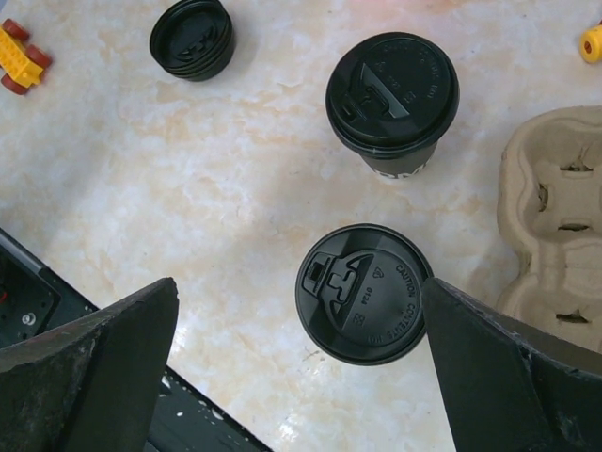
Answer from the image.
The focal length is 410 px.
* **pixel (129, 100) depth estimate (inches):** 19.1
* **pixel (282, 395) camera distance (inches):** 14.6
* **nearer of pixel (587, 315) and pixel (13, 243):** pixel (587, 315)
* **pixel (536, 354) depth estimate (inches):** 3.1
